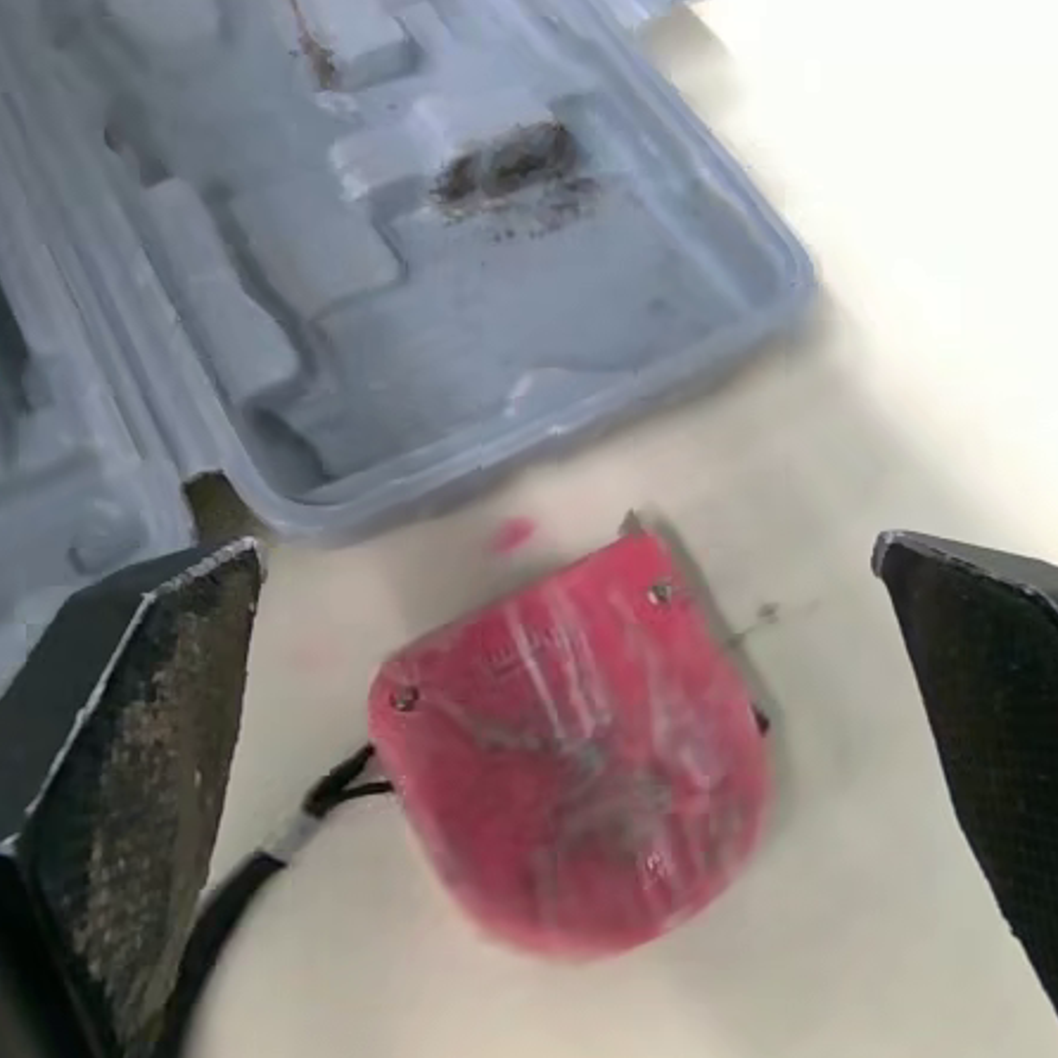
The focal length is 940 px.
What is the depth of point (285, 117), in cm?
21.1
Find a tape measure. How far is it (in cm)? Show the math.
Pixel: (587, 748)
Opposite edges: (498, 598), (677, 924)
Span in the image = √((677 − 498)² + (924 − 598)²) = 372 px
Physical span ≈ 5.7 cm
Depth = focal length × physical span / span in the image = 940 × 5.7 / 372 = 14.4 cm
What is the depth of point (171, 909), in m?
0.07
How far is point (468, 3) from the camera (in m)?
0.23
